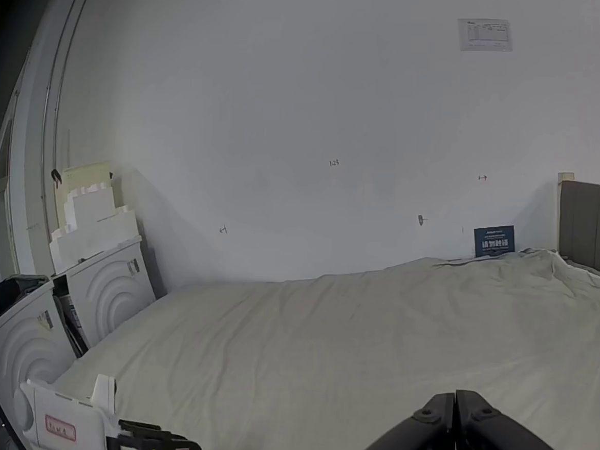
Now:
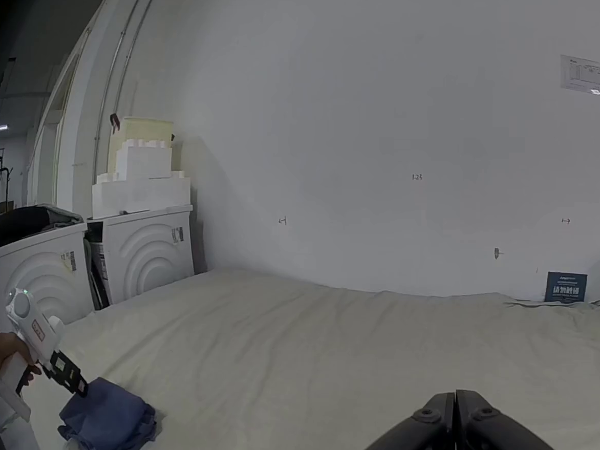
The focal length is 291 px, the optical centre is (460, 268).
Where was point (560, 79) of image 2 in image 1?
[459, 42]
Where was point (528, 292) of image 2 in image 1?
[459, 251]
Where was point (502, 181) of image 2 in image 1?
[414, 151]
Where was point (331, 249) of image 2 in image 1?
[271, 246]
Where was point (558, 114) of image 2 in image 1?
[460, 77]
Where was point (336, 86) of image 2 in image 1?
[248, 92]
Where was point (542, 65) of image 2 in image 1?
[440, 32]
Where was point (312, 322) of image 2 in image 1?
[258, 317]
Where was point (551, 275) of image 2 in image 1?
[477, 232]
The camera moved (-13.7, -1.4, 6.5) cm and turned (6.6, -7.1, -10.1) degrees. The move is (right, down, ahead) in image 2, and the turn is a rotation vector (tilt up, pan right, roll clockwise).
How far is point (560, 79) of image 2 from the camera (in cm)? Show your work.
Same point in image 1: (459, 42)
Lens distortion: too large to triangulate
Depth by eye ≈ 97.9 cm
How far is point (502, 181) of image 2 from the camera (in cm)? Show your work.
Same point in image 1: (414, 151)
Lens distortion: too large to triangulate
Depth by eye ≈ 109.2 cm
